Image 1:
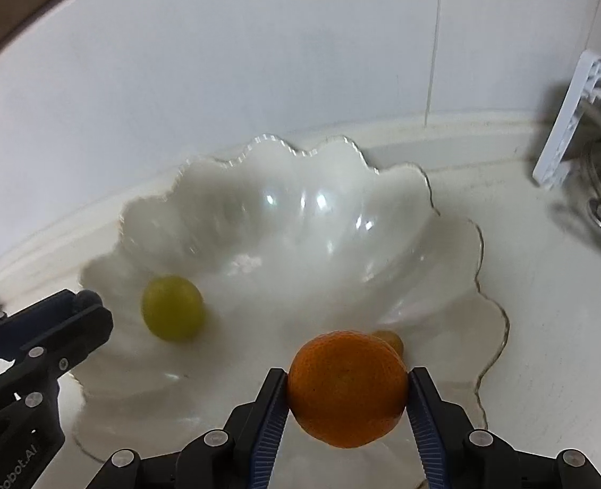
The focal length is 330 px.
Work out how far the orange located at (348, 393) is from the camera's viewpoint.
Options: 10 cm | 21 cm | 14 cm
10 cm
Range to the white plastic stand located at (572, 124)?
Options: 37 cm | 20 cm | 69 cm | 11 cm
20 cm
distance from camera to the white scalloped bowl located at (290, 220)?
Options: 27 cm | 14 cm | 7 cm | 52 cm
27 cm
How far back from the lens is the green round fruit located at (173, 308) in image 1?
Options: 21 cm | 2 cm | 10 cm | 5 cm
21 cm
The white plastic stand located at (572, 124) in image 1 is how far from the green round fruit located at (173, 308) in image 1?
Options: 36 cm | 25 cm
36 cm
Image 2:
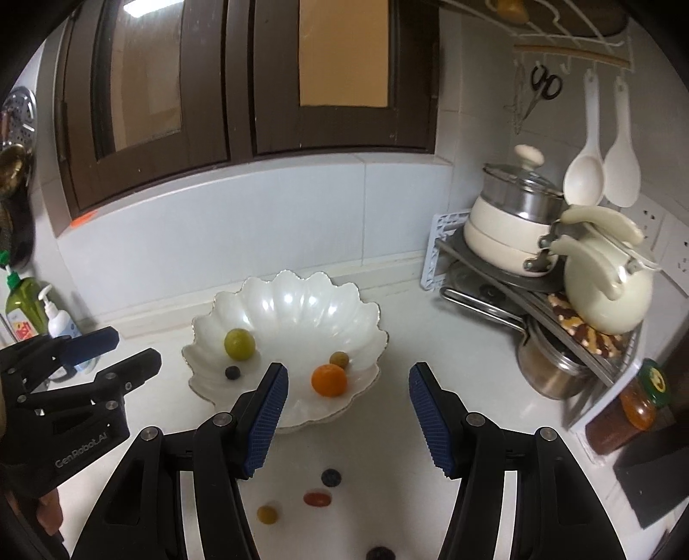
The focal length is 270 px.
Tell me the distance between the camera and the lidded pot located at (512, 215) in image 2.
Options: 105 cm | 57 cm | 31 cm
31 cm
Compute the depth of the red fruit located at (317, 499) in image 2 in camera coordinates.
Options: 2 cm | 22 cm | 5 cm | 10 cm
22 cm
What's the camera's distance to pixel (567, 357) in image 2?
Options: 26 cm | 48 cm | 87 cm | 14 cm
26 cm
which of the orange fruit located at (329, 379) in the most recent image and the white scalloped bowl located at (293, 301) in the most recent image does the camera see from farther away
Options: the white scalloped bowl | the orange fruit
the white scalloped bowl
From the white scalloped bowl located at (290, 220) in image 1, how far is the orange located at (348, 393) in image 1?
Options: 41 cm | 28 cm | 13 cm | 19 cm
19 cm
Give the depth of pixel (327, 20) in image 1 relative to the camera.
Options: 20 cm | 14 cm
20 cm
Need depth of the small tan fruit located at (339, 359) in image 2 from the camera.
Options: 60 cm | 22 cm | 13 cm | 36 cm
36 cm
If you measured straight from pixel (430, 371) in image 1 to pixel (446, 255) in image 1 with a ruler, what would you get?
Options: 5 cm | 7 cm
7 cm
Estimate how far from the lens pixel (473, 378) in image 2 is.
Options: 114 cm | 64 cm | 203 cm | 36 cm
36 cm
